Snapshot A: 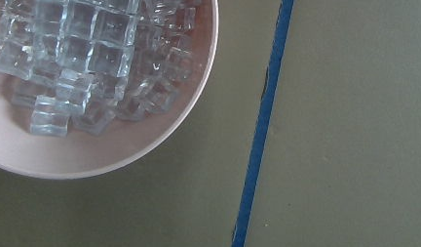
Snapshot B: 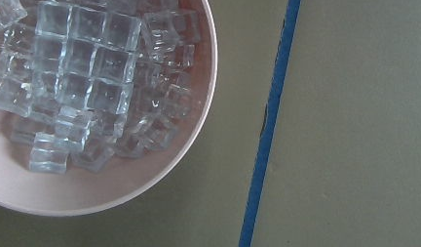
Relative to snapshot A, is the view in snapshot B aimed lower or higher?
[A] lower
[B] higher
B

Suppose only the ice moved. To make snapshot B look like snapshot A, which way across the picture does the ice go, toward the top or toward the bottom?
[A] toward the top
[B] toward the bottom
A

